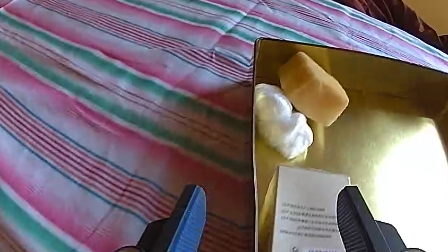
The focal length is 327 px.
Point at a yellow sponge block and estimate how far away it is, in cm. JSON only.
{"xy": [314, 87], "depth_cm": 28.7}
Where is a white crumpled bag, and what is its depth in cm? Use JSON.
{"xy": [284, 120], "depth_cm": 28.1}
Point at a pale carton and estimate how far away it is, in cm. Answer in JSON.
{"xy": [308, 238], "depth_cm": 17.7}
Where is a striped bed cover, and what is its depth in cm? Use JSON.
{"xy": [69, 54], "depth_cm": 31.5}
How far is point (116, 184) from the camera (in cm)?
22.9
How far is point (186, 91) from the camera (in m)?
0.320
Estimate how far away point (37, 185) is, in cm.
20.4
